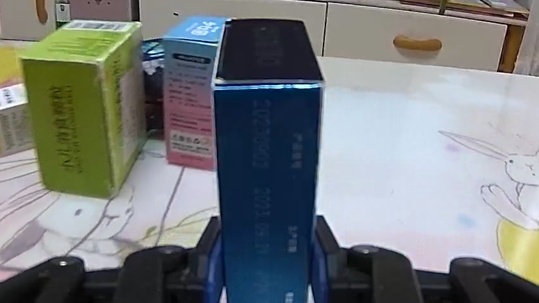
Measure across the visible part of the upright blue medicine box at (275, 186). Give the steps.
Real size ≈ 2.1 cm
Opposite edges: (218, 186), (316, 186)
Apparent size = 316 - 218 = 98 px
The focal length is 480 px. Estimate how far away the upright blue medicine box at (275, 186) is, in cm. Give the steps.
Depth = focal length × real size / apparent size = 480 × 2.1 / 98 = 10.3 cm
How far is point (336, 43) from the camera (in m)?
1.278
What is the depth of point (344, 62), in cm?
45.9
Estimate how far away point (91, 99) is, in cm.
22.7
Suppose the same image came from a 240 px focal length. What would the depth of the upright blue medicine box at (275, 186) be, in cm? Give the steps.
Depth = focal length × real size / apparent size = 240 × 2.1 / 98 = 5.1 cm
